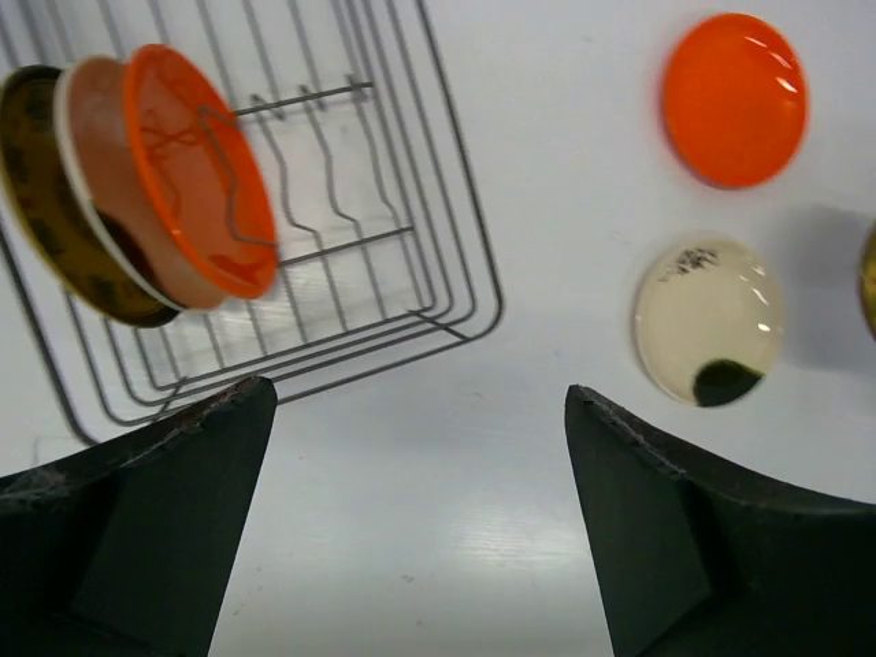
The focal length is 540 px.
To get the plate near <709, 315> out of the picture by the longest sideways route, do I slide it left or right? left
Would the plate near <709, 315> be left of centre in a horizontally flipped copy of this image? yes
